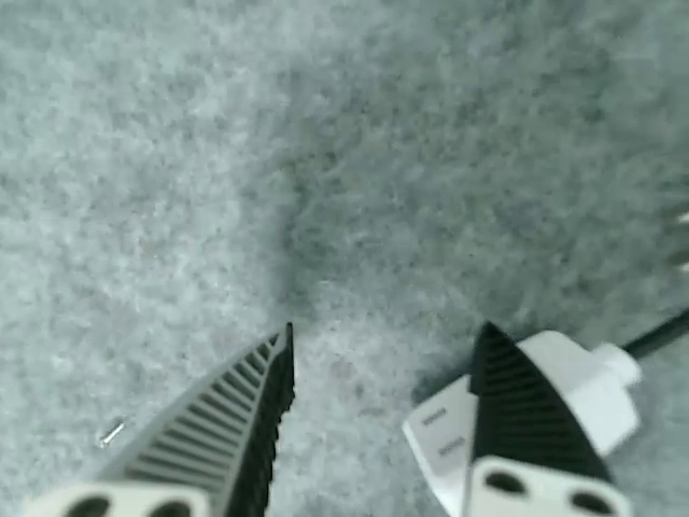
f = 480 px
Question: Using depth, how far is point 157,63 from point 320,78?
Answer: Approximately 3.4 cm.

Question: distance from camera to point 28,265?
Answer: Close to 11.6 cm.

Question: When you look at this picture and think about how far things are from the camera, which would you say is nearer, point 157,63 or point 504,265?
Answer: Point 157,63 is closer to the camera.

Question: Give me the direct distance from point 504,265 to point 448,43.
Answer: About 5.4 cm.

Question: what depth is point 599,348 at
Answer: Approximately 12.7 cm.

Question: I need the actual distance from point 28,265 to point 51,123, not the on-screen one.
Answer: Around 3.5 cm.

